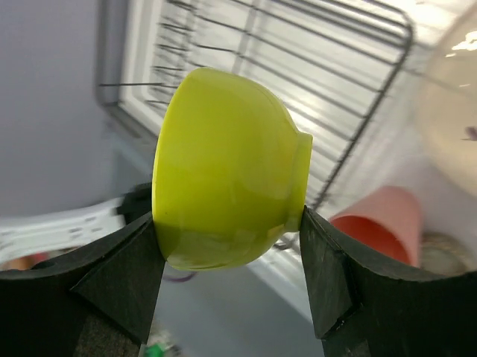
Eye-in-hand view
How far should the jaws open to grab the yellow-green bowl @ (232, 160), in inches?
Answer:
2.6 inches
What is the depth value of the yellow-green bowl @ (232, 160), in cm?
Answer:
11.5 centimeters
